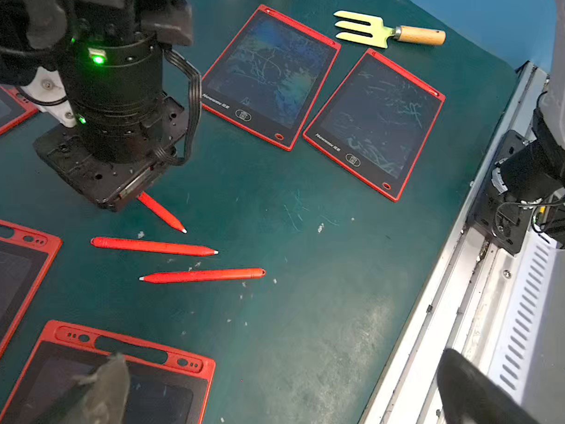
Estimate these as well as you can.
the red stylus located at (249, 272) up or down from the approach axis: Down.
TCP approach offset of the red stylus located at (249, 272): 17 cm.
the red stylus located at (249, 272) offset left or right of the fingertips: 3 cm to the left.
